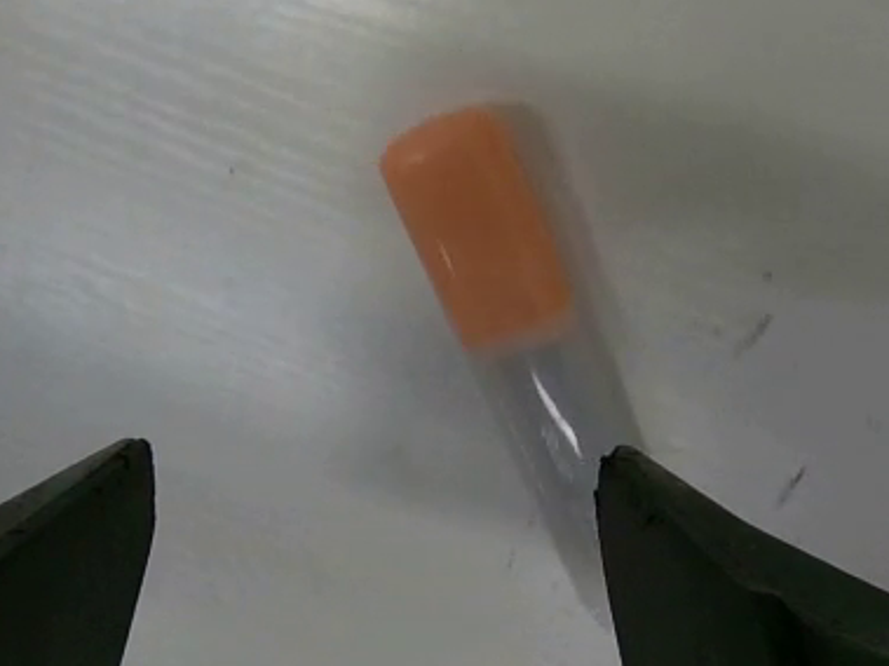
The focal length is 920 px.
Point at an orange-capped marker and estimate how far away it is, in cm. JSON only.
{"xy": [458, 181], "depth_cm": 16.6}
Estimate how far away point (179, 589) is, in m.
0.242
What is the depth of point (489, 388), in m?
0.200
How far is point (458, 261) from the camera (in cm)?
17.3
